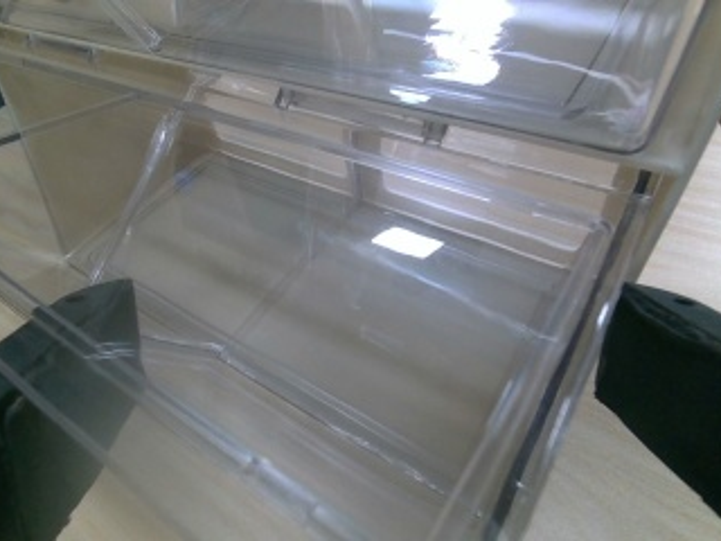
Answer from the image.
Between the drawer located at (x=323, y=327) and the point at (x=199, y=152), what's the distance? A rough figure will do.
0.18 metres
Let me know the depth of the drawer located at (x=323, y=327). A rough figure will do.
0.23 metres
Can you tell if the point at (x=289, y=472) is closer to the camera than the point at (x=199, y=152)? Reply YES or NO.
YES
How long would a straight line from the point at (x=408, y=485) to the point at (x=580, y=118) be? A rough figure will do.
0.14 metres
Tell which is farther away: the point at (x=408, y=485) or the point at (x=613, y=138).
the point at (x=408, y=485)
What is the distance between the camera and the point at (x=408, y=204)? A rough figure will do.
0.28 metres
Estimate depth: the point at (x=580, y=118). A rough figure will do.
0.10 metres
